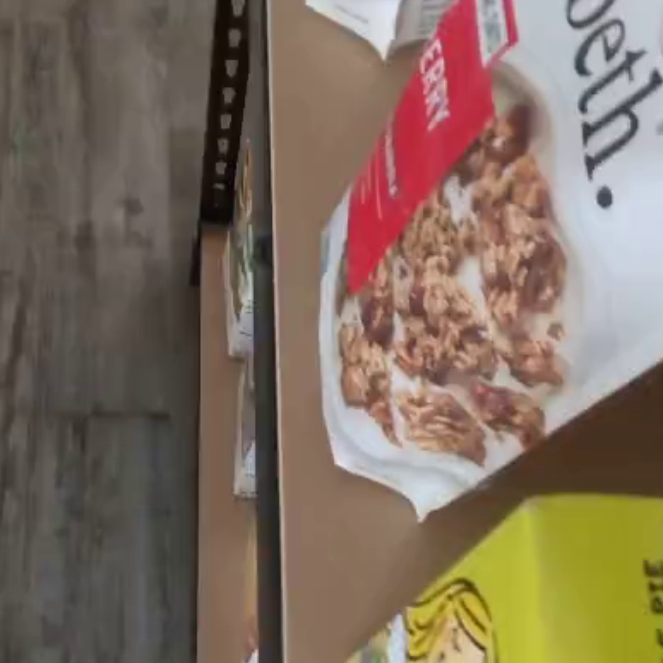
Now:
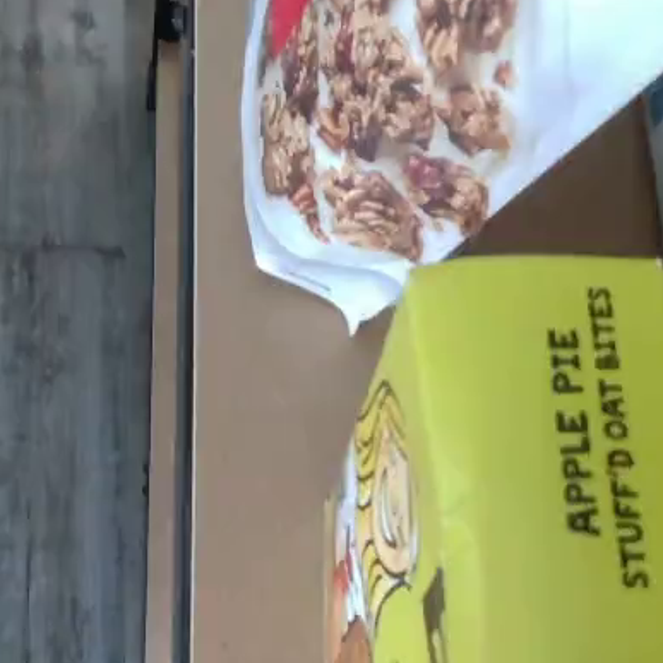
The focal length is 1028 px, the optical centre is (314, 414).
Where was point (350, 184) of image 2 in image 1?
[423, 402]
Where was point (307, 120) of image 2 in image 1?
[383, 349]
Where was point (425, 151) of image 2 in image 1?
[490, 381]
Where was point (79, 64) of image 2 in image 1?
[128, 246]
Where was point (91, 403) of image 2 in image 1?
[139, 563]
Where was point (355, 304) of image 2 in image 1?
[424, 496]
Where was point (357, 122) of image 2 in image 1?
[430, 356]
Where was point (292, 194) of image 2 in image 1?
[369, 406]
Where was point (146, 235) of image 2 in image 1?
[190, 400]
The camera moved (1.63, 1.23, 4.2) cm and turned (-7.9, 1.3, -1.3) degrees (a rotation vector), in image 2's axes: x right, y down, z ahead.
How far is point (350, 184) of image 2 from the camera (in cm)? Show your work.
Match in image 1: (423, 402)
Lens distortion: small
With the camera's turn undone = (423, 402) rotated by (7.9, -1.3, 1.3) degrees = (402, 262)
Parallax in y = 262 - 184 = 78 px
Pixels from centre = 262 - 414 = -152 px
Depth = (focal length * move down - pixels from centre * move ahead) / parallax = (1028 * 1.23 - (-152) * 4.2) / 78 = (1264.44 - (-638.4)) / 78 = 1902.84 / 78 = 24.4 cm
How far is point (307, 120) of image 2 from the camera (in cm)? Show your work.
Match in image 1: (383, 349)
Lens distortion: small
With the camera's turn undone = (383, 349) rotated by (7.9, -1.3, 1.3) degrees = (364, 206)
Parallax in y = 206 - 120 = 86 px
Pixels from centre = 206 - 414 = -208 px
Depth = (focal length * move down - pixels from centre * move ahead) / parallax = (1028 * 1.23 - (-208) * 4.2) / 86 = (1264.44 - (-873.6)) / 86 = 2138.04 / 86 = 24.9 cm
